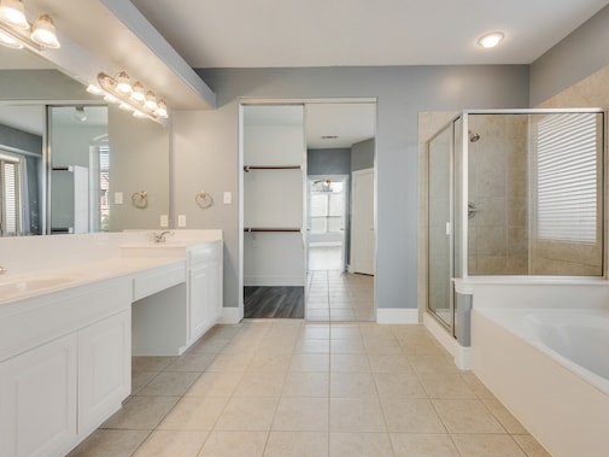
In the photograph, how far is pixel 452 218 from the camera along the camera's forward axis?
241 centimetres

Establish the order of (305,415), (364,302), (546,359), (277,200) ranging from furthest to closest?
(277,200) > (364,302) > (305,415) > (546,359)

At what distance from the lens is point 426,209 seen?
116 inches

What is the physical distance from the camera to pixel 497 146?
276cm

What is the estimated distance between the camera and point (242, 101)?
304 cm

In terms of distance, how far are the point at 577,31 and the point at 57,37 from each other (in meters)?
3.65

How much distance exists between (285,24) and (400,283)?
8.24 feet

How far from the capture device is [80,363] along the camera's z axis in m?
1.38

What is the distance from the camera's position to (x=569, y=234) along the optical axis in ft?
7.66

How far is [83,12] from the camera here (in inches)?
64.3

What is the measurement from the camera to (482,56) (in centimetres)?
267

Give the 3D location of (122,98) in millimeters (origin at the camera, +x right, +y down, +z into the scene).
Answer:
(-1350, -982, 2304)

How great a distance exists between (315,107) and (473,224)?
2.42m

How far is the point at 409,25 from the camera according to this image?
225 centimetres

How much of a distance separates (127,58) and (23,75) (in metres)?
0.61

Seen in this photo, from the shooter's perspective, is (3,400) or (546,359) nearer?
(3,400)

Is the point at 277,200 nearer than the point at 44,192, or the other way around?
the point at 44,192

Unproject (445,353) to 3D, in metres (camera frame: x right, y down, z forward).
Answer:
(1.13, 0.98, 2.35)

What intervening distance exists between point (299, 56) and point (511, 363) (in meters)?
2.87

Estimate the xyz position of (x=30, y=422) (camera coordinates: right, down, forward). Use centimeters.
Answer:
(-97, 69, 117)

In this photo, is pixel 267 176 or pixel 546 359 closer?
pixel 546 359

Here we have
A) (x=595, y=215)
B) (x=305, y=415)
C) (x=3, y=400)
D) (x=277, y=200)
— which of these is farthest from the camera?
(x=277, y=200)

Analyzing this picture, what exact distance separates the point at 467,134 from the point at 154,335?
285 centimetres
